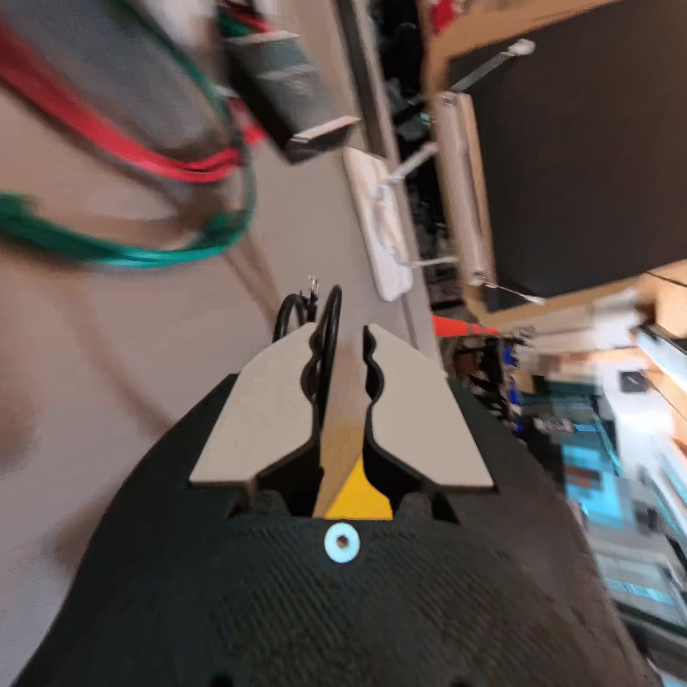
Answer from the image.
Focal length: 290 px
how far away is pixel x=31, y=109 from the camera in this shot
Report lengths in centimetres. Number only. 13.0
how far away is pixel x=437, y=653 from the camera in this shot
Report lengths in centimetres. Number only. 3.9
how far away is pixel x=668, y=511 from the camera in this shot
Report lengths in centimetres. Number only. 498.7
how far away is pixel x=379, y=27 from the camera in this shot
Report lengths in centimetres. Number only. 215.5
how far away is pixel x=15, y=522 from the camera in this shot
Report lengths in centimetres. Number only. 11.1
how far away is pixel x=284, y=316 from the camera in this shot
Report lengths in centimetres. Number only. 16.9
